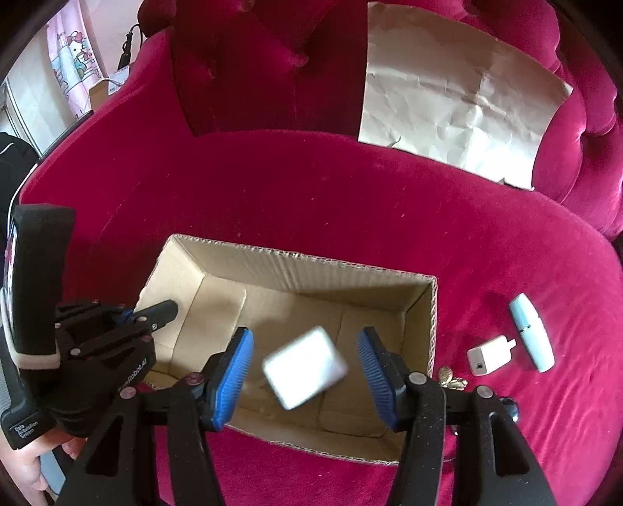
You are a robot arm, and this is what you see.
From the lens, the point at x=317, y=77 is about 29.2 cm away.
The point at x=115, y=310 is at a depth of 14.2 cm.
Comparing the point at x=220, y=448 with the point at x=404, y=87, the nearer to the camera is the point at x=220, y=448.
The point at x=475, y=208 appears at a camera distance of 24.6 cm.
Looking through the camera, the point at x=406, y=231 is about 24.0 cm away.
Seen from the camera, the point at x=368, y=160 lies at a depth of 30.1 cm.
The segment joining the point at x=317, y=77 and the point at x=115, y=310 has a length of 40.9 cm.
